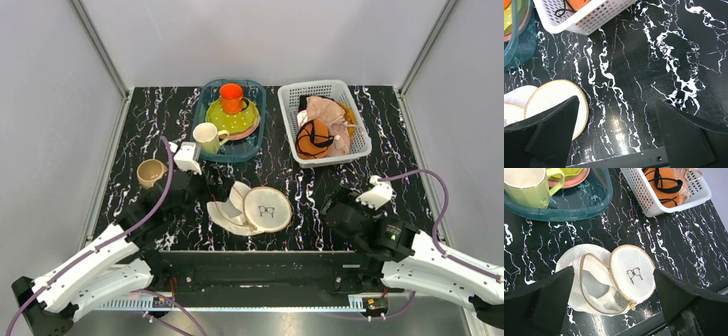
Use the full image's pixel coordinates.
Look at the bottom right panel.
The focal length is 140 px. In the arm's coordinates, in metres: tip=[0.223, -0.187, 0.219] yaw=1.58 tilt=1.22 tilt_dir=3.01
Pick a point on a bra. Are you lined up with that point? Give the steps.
Bra: pixel (667, 182)
Where the gripper would land, going straight down: (585, 286)
Offset right in the image ≈ 0.213 m
Offset up in the image ≈ 0.318 m
Image right, in the arm's axes = (cos(yaw), sin(yaw)) = (cos(1.58), sin(1.58)) = (-0.009, 1.000)
Image up, in the arm's axes = (-sin(yaw), cos(yaw)) = (-1.000, -0.009)
Move = offset right × image right + offset up × image up = 0.213 × (-0.009, 1.000) + 0.318 × (-1.000, -0.009) = (-0.320, 0.210) m
Goal = tip + move = (0.223, -0.187) + (-0.320, 0.210) = (-0.097, 0.023) m
Length of the move = √((-0.320)² + 0.210²) = 0.383 m
Lined up (within 0.02 m)? 0.383 ≥ 0.02, so no
